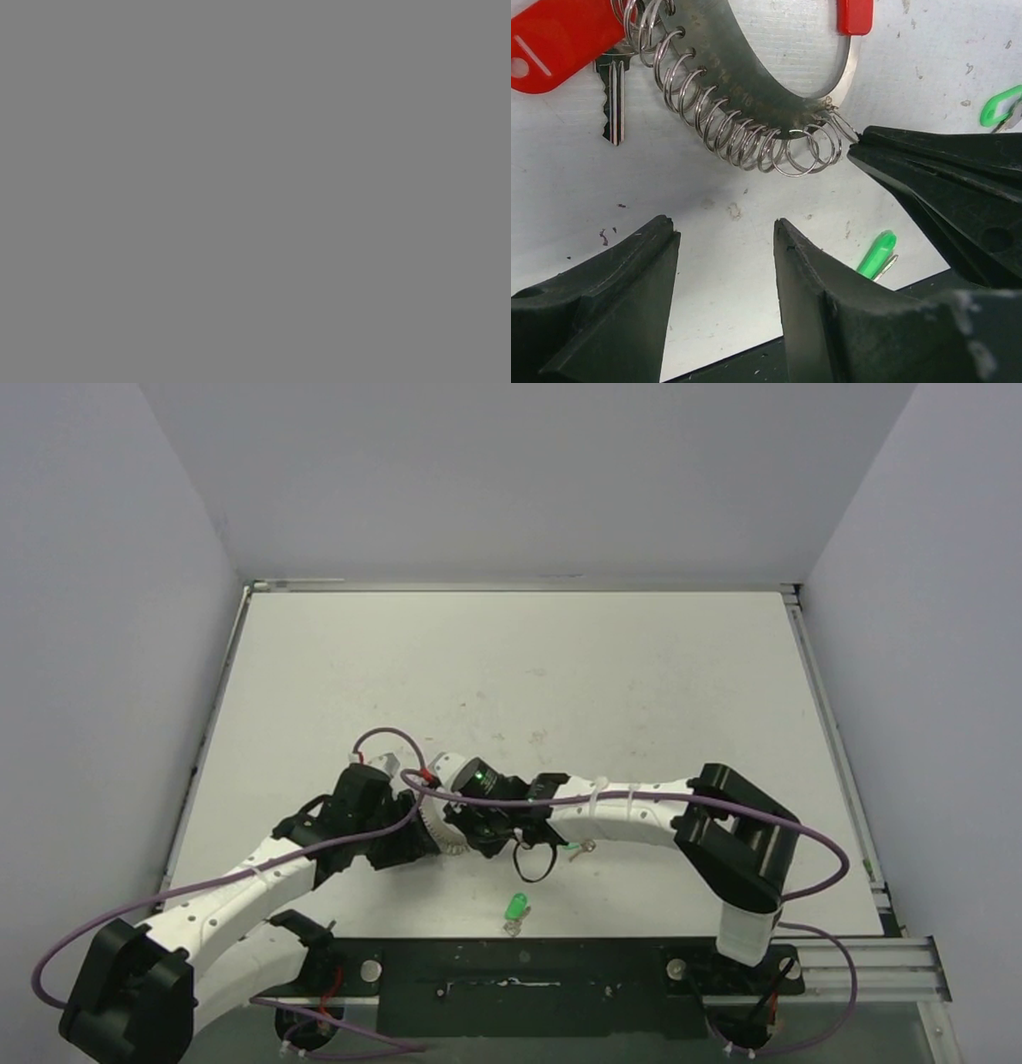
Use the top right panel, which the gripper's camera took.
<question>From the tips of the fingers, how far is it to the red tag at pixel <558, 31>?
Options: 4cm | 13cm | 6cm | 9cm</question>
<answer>9cm</answer>
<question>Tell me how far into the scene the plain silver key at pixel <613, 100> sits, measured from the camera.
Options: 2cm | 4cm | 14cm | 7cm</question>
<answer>14cm</answer>
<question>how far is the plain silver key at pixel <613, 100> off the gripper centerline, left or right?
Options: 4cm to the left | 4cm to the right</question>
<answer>4cm to the left</answer>
